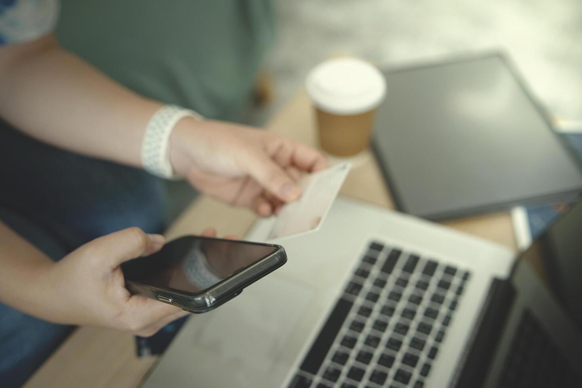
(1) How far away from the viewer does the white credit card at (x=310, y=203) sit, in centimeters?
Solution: 53.1cm
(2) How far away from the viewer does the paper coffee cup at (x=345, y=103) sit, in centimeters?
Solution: 63.1cm
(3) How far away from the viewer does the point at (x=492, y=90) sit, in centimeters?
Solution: 75.5cm
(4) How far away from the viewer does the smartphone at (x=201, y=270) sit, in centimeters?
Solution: 46.3cm
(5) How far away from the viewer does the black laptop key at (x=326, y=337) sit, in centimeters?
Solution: 55.6cm
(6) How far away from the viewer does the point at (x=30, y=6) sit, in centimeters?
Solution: 64.4cm
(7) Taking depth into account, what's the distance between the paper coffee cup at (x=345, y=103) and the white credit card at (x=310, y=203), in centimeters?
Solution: 14.8cm
